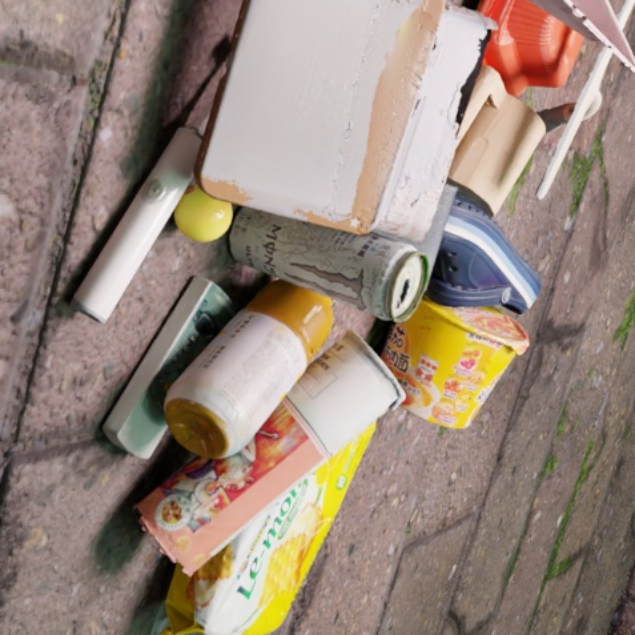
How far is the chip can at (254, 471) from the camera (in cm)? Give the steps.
Edges: (158, 545), (382, 359)
Actual span across the view: about 22.4 cm
Apparent span = sqrt((382 - 158)^2 + (545 - 359)^2) = 291 px
Focal length: about 1220 px
Distance from the camera = focal length * actual span / apparent span = 1220 * 22.4 / 291 = 93.9 cm
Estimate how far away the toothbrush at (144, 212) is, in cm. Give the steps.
Edges: (199, 130), (85, 315)
Actual span across the view: about 14.5 cm
Apparent span = sqrt((199 - 85)^2 + (315 - 130)^2) = 217 px
Distance from the camera = focal length * actual span / apparent span = 1220 * 14.5 / 217 = 81.5 cm
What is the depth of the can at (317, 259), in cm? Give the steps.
Edges: (234, 218), (424, 293)
Actual span across the view: about 15.2 cm
Apparent span = sqrt((424 - 234)^2 + (293 - 218)^2) = 204 px
Distance from the camera = focal length * actual span / apparent span = 1220 * 15.2 / 204 = 90.9 cm
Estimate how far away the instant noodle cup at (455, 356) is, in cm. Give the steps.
Edges: (498, 307), (415, 415)
Actual span across the view: about 13.6 cm
Apparent span = sqrt((498 - 415)^2 + (415 - 307)^2) = 136 px
Distance from the camera = focal length * actual span / apparent span = 1220 * 13.6 / 136 = 122.0 cm
